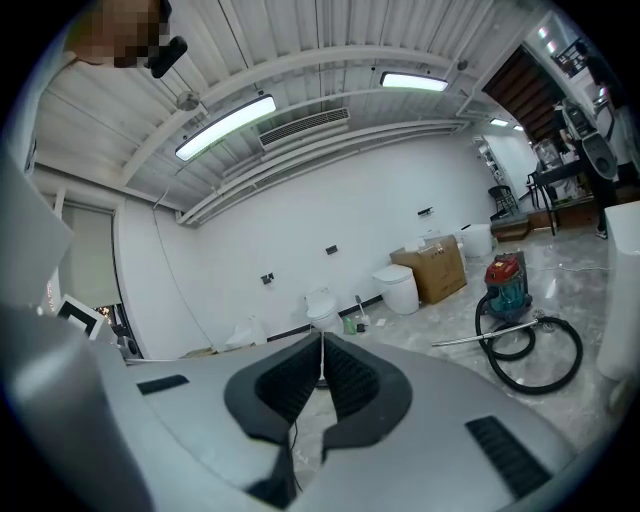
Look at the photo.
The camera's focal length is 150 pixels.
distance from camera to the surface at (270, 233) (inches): 94.5
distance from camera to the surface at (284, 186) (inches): 95.2
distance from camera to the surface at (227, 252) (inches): 95.2
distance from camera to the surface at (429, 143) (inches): 92.2
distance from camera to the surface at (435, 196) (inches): 91.3
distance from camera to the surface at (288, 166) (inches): 84.0
